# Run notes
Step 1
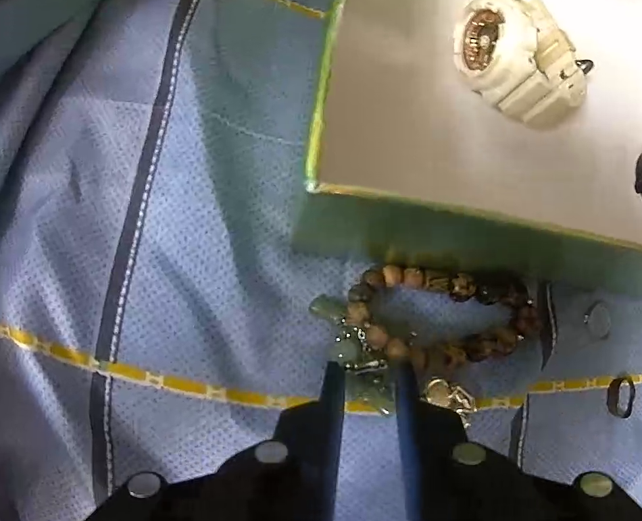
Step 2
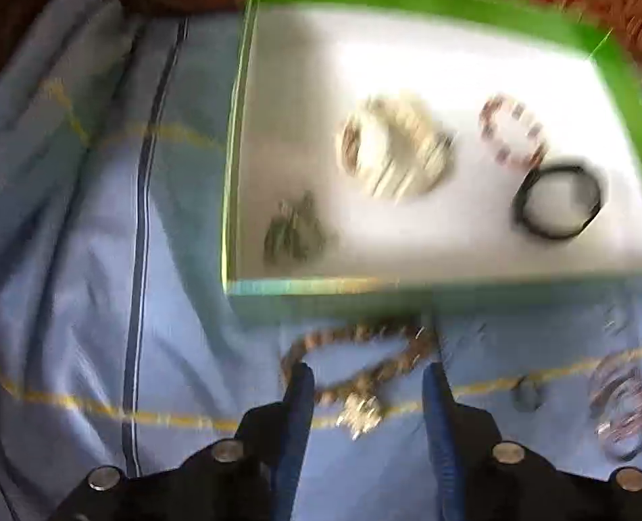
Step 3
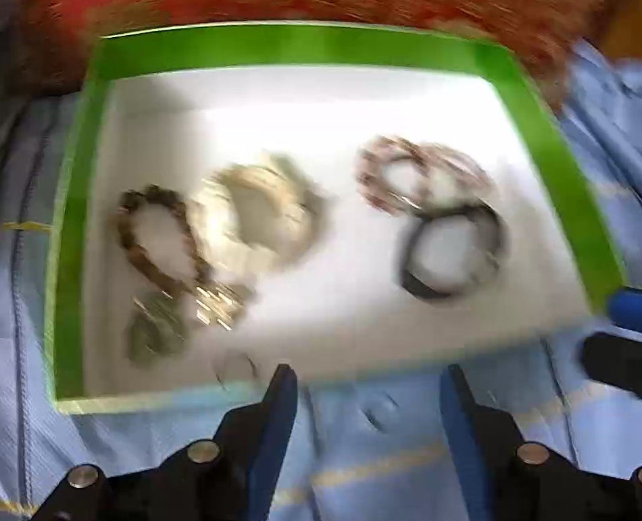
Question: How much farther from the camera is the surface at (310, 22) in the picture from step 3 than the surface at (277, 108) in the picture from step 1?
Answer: 0.074 m

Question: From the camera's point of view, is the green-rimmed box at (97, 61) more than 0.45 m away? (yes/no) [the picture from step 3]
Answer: No

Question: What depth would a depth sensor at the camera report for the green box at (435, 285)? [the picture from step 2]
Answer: 0.154 m

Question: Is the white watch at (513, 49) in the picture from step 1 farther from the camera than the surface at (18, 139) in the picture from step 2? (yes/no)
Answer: No

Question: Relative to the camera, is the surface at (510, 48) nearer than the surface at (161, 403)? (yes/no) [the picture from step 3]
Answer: No

